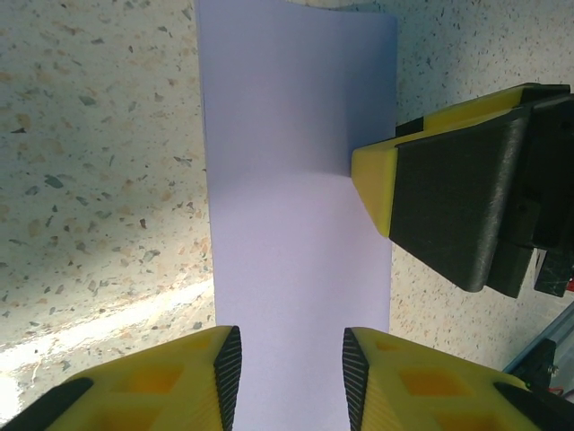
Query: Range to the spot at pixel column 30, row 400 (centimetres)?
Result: 11.1 cm.
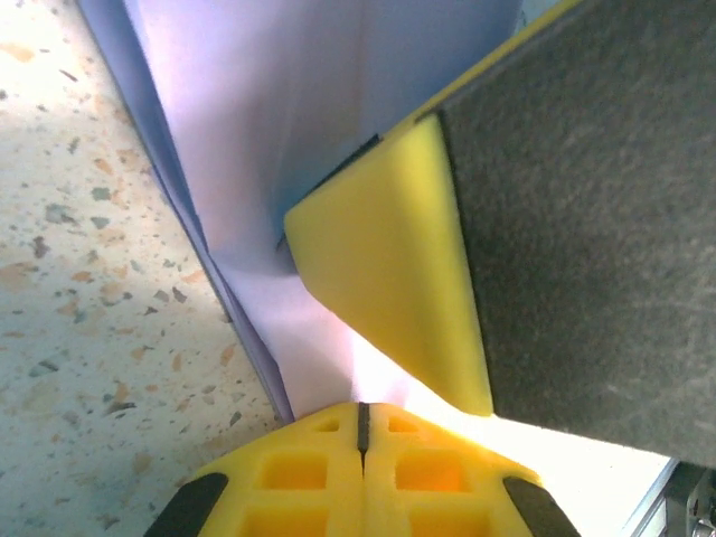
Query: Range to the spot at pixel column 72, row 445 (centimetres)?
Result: 6.4 cm.
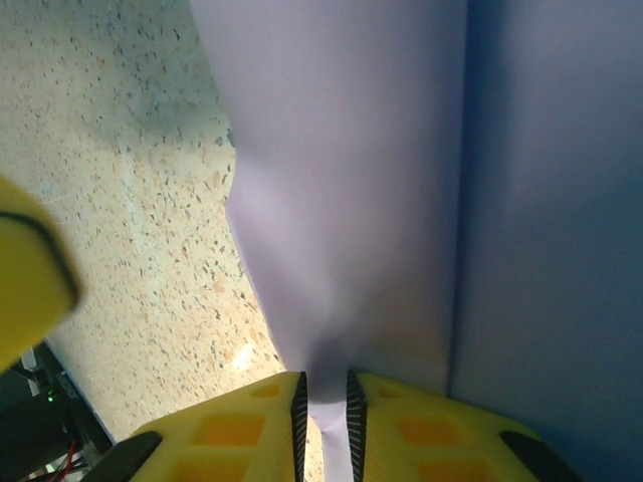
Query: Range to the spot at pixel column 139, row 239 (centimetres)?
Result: 16.3 cm.
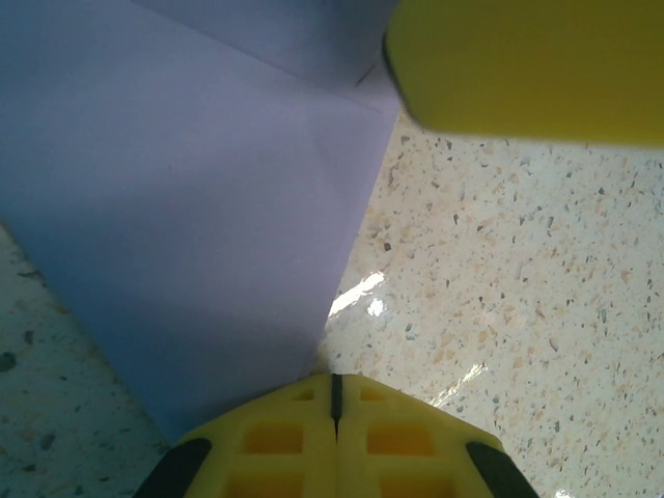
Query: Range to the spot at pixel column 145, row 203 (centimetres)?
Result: 7.3 cm.
